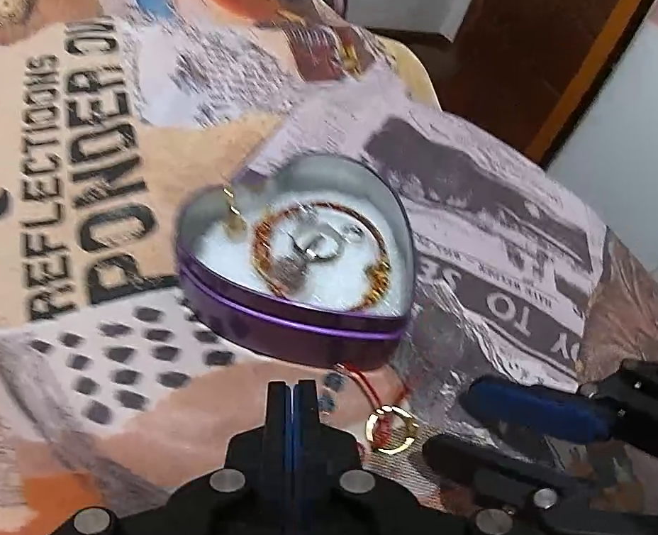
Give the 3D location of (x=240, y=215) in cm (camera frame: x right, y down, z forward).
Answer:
(-3.8, -2.3, 18.5)

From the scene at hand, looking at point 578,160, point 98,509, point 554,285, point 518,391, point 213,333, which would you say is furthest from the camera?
point 578,160

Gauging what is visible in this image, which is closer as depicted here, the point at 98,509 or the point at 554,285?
the point at 98,509

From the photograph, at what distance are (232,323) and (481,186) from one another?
0.193 meters

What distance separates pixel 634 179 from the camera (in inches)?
36.96

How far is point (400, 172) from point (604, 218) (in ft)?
3.552

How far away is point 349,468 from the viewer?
3.42 inches

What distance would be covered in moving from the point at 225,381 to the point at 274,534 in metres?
0.095

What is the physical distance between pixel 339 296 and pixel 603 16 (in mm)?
1876

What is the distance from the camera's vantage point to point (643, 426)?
12.3 centimetres

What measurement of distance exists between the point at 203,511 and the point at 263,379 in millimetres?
94

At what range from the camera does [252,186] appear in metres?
0.193

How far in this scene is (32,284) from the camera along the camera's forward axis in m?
0.162

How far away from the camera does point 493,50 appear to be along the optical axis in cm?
180.7

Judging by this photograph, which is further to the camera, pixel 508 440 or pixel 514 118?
pixel 514 118

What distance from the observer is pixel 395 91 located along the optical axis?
34.8 cm

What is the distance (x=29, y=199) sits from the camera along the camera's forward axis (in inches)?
7.37

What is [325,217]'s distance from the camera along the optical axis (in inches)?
7.71

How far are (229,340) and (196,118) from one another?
0.156 m

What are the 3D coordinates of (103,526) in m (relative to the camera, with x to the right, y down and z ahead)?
(-0.039, 0.046, 0.059)

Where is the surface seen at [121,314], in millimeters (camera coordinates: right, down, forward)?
(-86, 19, 166)

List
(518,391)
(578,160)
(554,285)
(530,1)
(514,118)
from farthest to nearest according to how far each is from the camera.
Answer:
(514,118) → (530,1) → (578,160) → (554,285) → (518,391)

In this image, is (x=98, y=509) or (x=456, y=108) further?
(x=456, y=108)
